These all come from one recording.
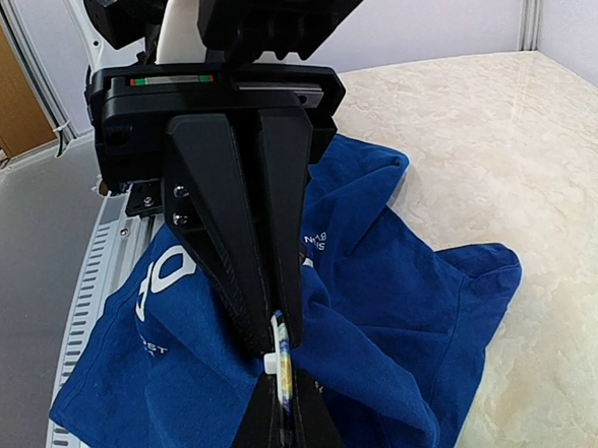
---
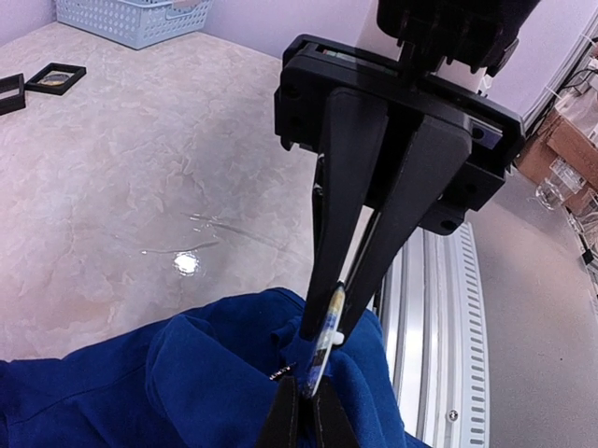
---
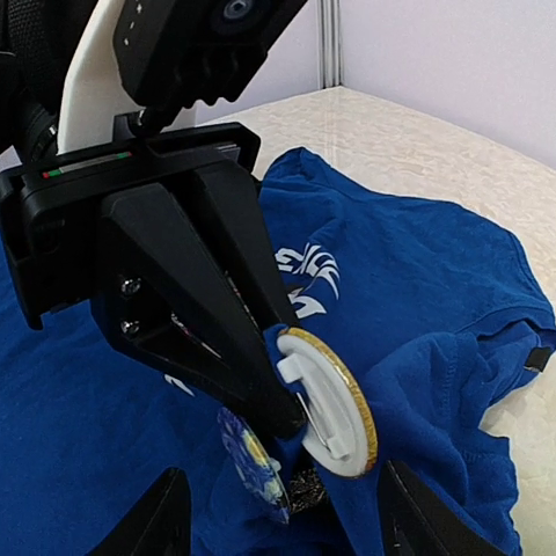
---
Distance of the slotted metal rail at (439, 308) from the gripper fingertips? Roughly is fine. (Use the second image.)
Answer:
~259 mm
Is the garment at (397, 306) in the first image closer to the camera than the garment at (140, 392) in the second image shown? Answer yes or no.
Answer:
no
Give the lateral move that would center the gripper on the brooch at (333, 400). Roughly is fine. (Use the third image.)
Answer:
right by 12 mm
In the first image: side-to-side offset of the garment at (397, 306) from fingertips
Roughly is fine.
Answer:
right by 88 mm
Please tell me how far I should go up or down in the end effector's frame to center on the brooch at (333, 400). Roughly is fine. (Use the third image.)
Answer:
up by 26 mm
